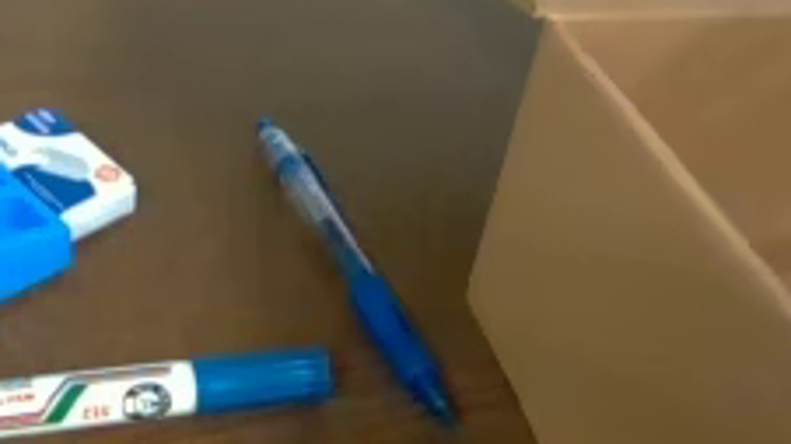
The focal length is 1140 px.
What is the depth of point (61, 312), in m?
0.339
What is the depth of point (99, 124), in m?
0.416
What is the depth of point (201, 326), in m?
0.341
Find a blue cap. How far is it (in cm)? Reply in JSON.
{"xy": [264, 379], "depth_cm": 31.0}
